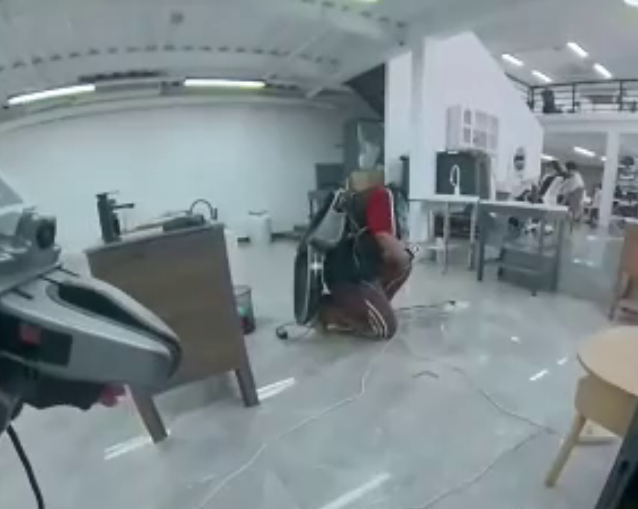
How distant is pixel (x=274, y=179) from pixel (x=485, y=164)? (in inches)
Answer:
~152.1 inches
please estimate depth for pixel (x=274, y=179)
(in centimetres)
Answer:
Estimated at 662.7 centimetres.
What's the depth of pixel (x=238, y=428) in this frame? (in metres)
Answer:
Roughly 1.293 metres from the viewpoint.
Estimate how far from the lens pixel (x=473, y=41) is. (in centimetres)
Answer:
Maybe 422.3 centimetres.
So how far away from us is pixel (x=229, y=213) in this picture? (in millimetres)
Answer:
6434 millimetres.
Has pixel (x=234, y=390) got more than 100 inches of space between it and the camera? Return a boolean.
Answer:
False
